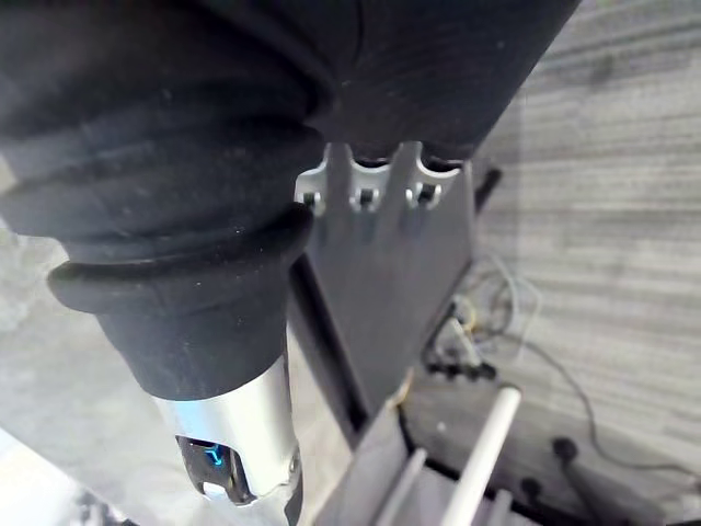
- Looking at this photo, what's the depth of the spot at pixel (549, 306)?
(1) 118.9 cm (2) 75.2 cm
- 2
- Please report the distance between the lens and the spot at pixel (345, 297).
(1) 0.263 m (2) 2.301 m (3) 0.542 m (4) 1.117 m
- 1
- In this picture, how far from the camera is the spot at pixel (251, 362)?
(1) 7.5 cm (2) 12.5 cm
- 1
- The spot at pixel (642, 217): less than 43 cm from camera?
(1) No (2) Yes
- 1
